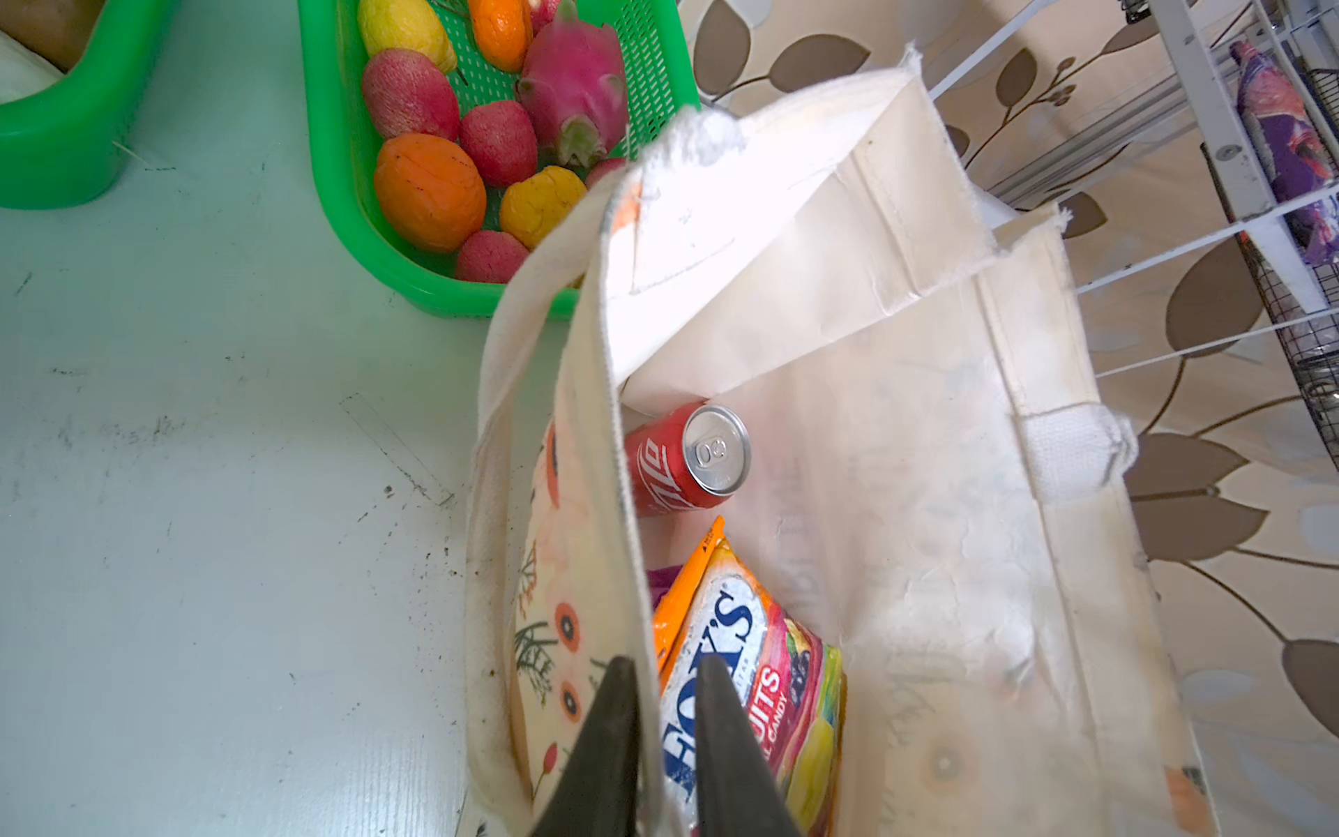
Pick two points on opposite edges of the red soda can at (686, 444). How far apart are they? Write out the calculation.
Physical span ≈ 6.0 cm
Endpoints: (679, 407), (699, 509)
Span in the image = √((699 − 679)² + (509 − 407)²) = 104 px
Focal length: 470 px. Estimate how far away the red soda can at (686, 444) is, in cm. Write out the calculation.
Depth = focal length × physical span ÷ span in the image = 470 × 6.0 ÷ 104 = 27.1 cm
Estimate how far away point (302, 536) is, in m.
0.264
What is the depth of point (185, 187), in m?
0.273
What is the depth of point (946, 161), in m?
0.147
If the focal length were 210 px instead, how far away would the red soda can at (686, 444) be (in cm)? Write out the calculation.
Depth = focal length × physical span ÷ span in the image = 210 × 6.0 ÷ 104 = 12.1 cm
